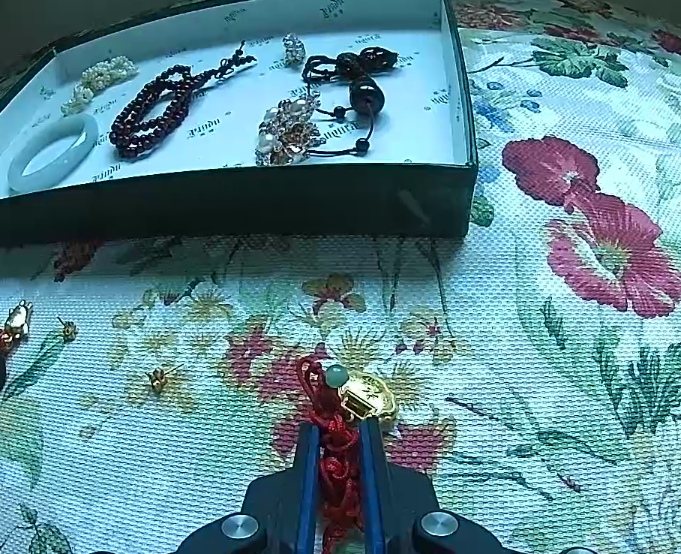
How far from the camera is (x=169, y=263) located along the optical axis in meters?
0.18

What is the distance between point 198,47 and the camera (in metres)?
0.31

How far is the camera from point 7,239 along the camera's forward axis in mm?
203

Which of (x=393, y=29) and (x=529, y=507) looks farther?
(x=393, y=29)

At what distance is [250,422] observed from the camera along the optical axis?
0.14 metres

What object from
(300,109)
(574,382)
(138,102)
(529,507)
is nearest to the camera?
(529,507)

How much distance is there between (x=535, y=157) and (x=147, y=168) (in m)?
0.19

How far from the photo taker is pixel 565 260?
15.8 centimetres

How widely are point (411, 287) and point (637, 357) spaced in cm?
8.4

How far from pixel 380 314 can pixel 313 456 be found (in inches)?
2.44

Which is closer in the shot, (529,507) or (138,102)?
(529,507)

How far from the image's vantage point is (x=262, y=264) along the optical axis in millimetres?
172

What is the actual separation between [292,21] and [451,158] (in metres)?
0.19

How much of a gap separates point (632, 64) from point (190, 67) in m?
0.30

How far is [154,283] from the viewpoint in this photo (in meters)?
0.17

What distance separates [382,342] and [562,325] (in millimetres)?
62

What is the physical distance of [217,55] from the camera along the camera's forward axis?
294 mm

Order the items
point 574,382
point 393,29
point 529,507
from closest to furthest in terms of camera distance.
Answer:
point 529,507 → point 574,382 → point 393,29

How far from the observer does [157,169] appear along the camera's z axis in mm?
220

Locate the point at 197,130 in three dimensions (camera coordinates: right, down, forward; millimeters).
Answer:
(-77, -81, 234)

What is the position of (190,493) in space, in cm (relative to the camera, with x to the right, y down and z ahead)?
(-4.6, 6.5, 12.3)

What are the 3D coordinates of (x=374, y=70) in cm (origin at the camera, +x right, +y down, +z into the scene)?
(1.9, -12.0, 24.7)

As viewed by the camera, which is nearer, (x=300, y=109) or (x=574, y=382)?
(x=574, y=382)
